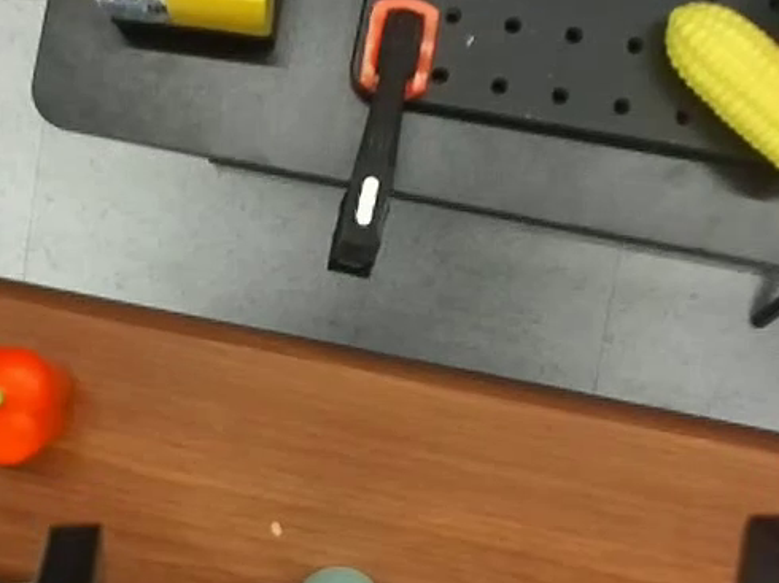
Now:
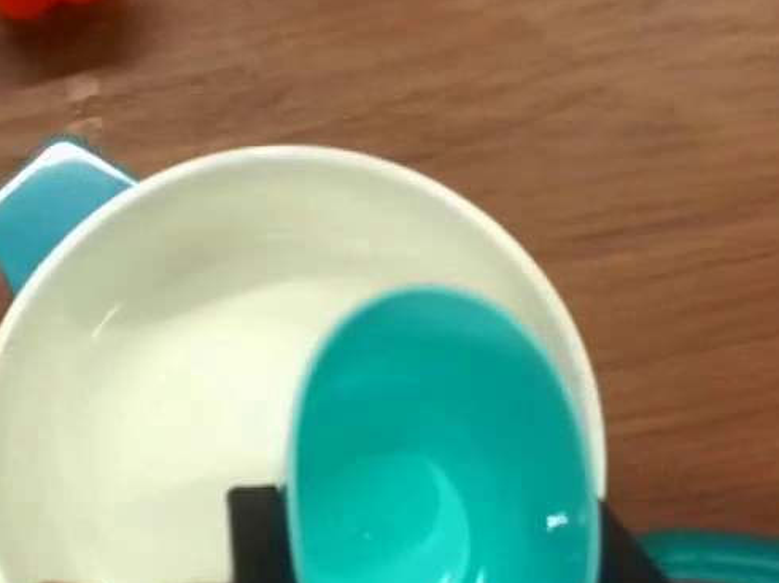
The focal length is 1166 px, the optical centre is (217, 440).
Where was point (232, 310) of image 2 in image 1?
out of view
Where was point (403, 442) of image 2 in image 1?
out of view
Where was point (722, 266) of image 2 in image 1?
out of view
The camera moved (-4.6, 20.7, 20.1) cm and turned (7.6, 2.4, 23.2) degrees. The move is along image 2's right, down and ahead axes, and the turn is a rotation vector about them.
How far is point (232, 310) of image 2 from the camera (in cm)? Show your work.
Match in image 1: out of view, so can't triangulate
Depth ≈ 28.8 cm
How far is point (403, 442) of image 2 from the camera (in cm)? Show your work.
Match in image 1: out of view, so can't triangulate
Depth ≈ 18.7 cm
